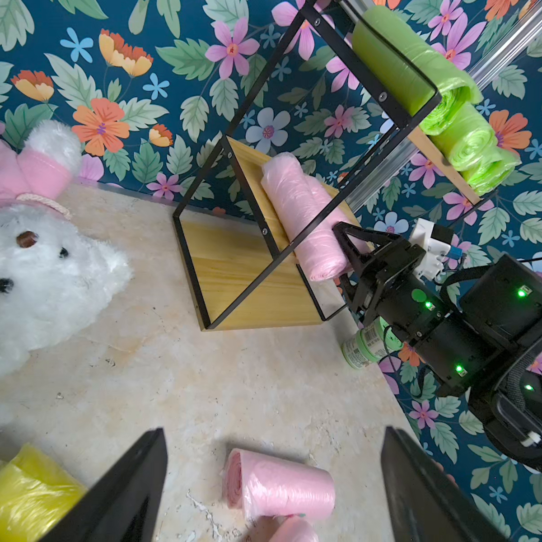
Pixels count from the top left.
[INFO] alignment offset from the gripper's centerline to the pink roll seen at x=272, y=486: left 0.8 cm and down 25.0 cm
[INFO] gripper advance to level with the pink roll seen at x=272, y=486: 13.1 cm
